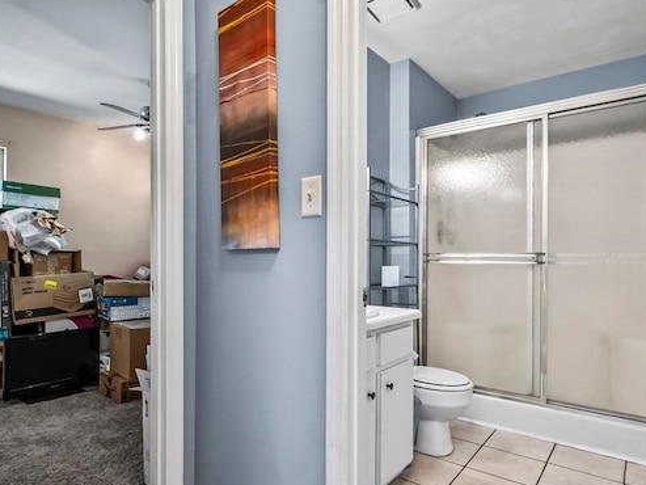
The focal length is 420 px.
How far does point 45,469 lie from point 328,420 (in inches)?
68.0

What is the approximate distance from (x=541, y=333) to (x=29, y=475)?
9.84 ft

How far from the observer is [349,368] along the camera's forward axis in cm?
123

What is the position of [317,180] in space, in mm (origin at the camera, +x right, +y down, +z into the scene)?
(-18, -194, 1317)

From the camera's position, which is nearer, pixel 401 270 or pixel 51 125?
pixel 401 270

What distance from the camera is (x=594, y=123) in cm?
264

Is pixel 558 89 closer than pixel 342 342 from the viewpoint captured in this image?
No

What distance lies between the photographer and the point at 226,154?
153cm

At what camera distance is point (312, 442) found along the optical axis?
1307 millimetres

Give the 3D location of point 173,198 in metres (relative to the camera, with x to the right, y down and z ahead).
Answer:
(-0.56, -0.16, 1.55)

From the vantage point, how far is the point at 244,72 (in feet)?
4.84

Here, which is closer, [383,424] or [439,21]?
[383,424]

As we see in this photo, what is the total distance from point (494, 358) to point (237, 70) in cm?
244

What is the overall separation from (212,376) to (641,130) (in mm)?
2695

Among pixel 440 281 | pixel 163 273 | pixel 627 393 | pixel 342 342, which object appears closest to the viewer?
pixel 342 342

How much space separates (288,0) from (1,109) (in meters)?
3.60

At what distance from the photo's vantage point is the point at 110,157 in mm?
4456

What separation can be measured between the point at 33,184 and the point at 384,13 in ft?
11.2

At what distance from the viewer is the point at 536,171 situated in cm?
280

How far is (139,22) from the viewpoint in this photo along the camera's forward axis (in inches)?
103

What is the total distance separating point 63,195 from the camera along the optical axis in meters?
4.01

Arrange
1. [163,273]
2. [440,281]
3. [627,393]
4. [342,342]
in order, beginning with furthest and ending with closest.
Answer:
[440,281] > [627,393] > [163,273] > [342,342]

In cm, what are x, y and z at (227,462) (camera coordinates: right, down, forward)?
(-36, 82, 152)
